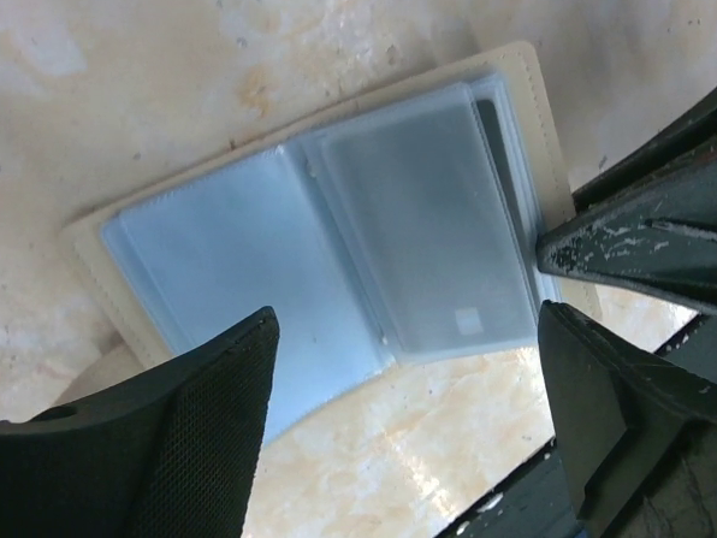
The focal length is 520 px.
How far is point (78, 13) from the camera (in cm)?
14.4
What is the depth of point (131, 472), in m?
0.069
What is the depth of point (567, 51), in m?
0.206
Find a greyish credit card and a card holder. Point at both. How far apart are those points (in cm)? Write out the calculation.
Greyish credit card: at (427, 230), depth ≈ 17.4 cm
Card holder: at (259, 249), depth ≈ 17.2 cm
Gap across the image ≈ 5.6 cm
Depth gap = 17.4 - 17.2 = 0.2 cm
Total distance = √(gap across the image² + depth gap²) = √(5.6² + 0.2²) = 5.6 cm
